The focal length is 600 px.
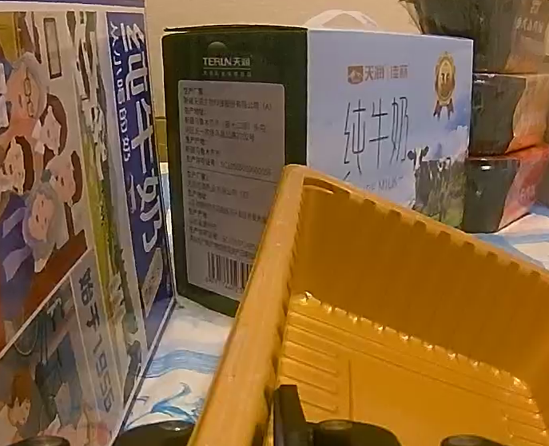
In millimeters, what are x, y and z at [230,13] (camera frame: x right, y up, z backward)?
(-87, 427, -1159)

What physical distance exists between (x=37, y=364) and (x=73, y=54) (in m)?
0.13

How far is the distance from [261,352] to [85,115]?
167 millimetres

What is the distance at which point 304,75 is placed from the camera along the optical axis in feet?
1.09

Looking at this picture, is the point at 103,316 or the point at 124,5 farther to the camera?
the point at 124,5

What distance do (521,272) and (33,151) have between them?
0.27m

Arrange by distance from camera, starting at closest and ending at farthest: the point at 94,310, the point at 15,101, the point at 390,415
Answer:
the point at 15,101 < the point at 390,415 < the point at 94,310

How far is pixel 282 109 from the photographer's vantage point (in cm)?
34.7

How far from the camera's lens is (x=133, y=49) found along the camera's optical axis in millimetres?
344

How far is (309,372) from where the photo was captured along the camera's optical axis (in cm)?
25.5

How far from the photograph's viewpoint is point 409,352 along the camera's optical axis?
31.8 cm

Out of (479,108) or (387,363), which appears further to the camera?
(479,108)

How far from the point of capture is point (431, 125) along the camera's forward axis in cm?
47.2

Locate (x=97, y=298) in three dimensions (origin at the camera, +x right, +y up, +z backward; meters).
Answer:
(-0.084, -0.035, -0.273)

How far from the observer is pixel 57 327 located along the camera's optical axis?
223mm

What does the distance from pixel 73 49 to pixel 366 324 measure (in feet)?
0.69

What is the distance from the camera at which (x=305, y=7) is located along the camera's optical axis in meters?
1.16

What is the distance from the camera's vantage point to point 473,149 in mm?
580

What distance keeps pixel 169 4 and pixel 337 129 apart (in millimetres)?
909

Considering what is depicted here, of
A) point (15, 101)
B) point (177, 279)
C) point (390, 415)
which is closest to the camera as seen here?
point (15, 101)

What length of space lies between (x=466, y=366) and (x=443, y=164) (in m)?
0.23

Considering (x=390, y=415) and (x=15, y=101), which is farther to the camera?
(x=390, y=415)

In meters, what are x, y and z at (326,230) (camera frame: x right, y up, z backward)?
(0.028, -0.004, -0.322)
